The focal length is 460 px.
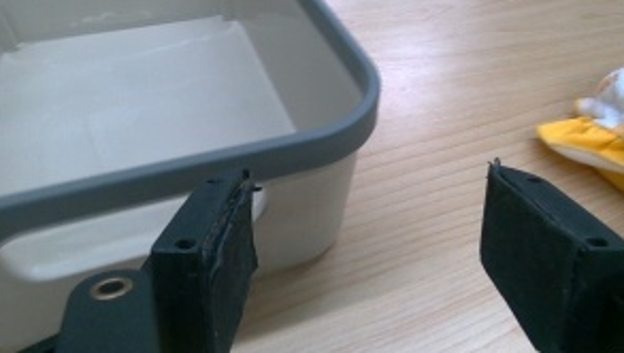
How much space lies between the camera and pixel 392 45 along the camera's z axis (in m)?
0.369

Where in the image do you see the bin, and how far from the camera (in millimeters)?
(339, 37), 201 millimeters

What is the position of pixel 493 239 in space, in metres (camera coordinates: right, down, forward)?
(0.038, 0.013, 0.096)

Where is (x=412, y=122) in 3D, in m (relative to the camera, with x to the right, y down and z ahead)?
(0.066, -0.036, 0.304)

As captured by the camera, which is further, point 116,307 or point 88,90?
point 88,90

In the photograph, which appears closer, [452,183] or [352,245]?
[352,245]

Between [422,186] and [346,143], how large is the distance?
0.384 feet

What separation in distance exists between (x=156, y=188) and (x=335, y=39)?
0.106m

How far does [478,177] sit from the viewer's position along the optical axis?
0.892 ft

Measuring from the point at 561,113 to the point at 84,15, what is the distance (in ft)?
1.165

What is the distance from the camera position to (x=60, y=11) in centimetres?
34.4

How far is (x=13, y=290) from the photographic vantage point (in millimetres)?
160

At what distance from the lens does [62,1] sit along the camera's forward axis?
0.339 metres

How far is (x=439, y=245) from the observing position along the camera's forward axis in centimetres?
23.7

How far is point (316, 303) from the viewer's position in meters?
0.213

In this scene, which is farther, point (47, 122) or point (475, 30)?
point (475, 30)

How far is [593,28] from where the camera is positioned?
15.82 inches

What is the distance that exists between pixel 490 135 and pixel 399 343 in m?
0.160
